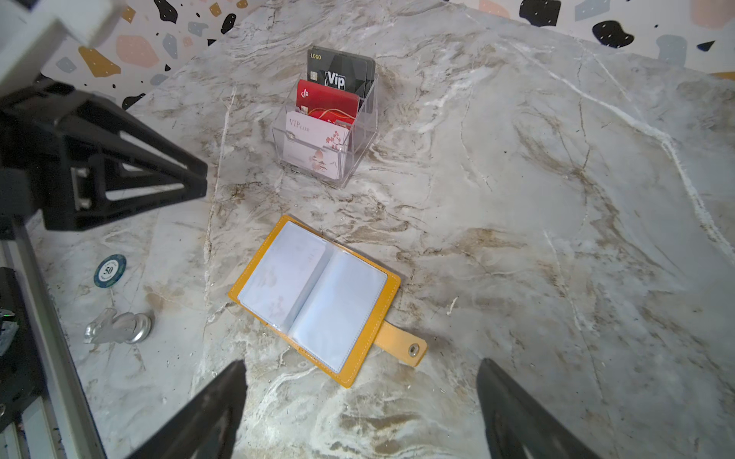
Compared with the jaws, the white card at pixel [310, 129] is off to the left.
In the left-right direction, the card holder at pixel [315, 290] is displaced from the claw by 45 mm left.
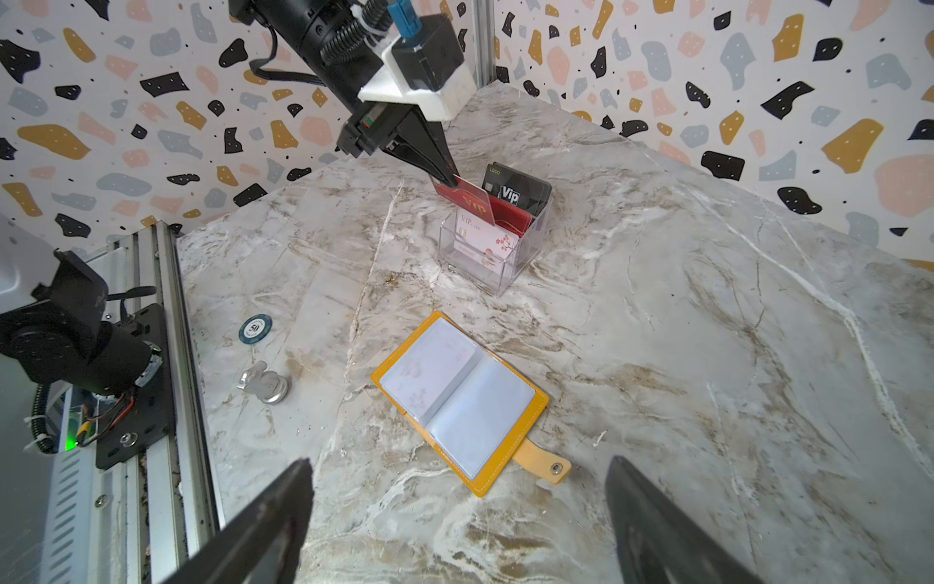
Compared with the jaws, the black Vip card at pixel [511, 185] is off to the right.
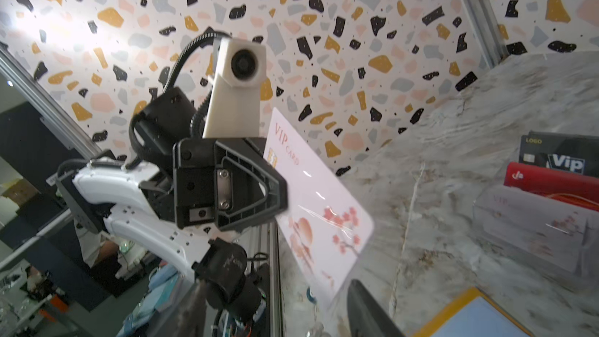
Compared with the jaws, the card at pixel [326, 224] is off to the right.
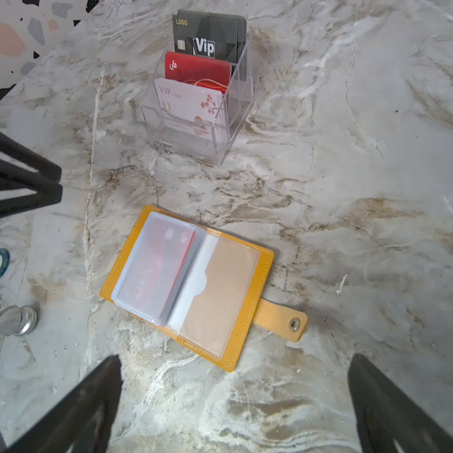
Compared with the jaws, the dark red card at pixel [194, 70] is off to the left.
